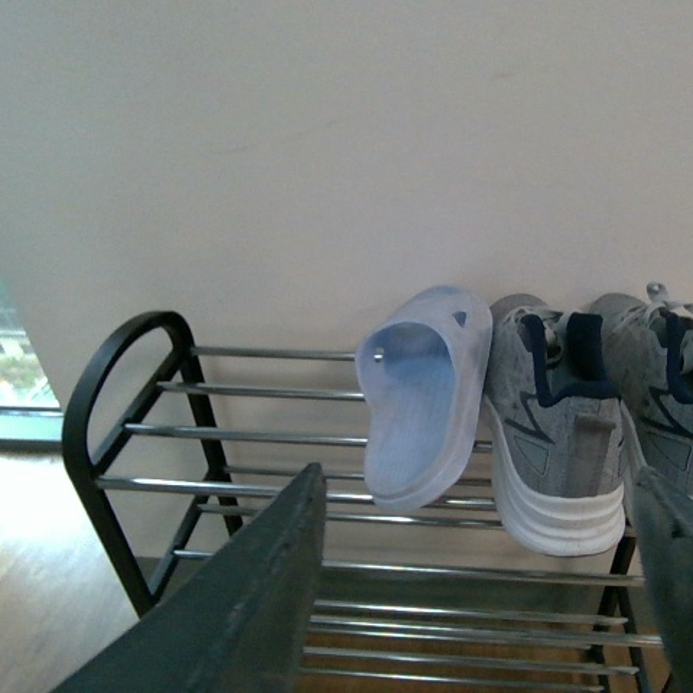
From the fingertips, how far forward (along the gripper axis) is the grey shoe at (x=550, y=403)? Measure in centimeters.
19.5 centimeters

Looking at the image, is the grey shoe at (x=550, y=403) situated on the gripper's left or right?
right

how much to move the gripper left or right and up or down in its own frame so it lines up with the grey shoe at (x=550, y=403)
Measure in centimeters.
right by 5.8 centimeters and down by 12.0 centimeters

